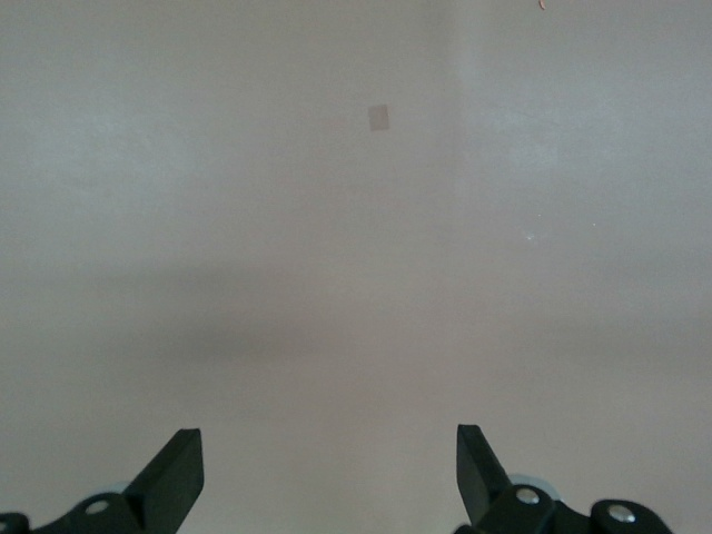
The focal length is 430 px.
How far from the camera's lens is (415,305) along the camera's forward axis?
575mm

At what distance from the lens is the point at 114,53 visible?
52.6cm

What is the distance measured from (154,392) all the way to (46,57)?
0.452 m

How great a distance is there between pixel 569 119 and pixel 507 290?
226 millimetres

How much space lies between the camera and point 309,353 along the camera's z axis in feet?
1.937

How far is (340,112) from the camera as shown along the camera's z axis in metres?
0.533

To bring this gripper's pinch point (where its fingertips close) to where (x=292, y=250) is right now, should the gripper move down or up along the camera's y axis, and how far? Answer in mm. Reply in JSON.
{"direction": "up", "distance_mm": 90}

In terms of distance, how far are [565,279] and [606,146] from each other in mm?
174

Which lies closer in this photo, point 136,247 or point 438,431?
point 136,247

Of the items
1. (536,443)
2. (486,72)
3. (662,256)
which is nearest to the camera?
(486,72)

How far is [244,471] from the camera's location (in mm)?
625

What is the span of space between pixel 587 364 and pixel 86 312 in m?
0.690

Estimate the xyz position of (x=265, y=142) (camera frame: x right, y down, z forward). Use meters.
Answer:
(-0.118, -0.162, 0.542)

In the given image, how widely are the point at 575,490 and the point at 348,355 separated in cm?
38.6

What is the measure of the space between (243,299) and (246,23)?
1.127 ft

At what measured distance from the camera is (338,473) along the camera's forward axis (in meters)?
0.622

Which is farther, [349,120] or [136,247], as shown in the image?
[136,247]

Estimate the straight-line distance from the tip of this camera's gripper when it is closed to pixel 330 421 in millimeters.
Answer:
469

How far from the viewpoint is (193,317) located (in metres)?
0.585

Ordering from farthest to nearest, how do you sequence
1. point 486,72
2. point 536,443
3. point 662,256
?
point 536,443, point 662,256, point 486,72

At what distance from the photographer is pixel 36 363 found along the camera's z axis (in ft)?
1.971

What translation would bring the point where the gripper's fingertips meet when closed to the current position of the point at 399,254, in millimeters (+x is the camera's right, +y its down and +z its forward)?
(63, -85, 399)

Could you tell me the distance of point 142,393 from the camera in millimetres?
606

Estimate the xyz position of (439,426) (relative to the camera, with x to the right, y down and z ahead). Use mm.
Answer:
(113, 218, 606)

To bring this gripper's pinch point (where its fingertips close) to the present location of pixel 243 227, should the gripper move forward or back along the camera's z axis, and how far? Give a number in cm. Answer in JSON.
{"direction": "forward", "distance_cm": 39.7}

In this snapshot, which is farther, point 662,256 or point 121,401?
point 121,401

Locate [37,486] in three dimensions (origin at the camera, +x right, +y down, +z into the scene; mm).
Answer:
(-477, 318, 635)
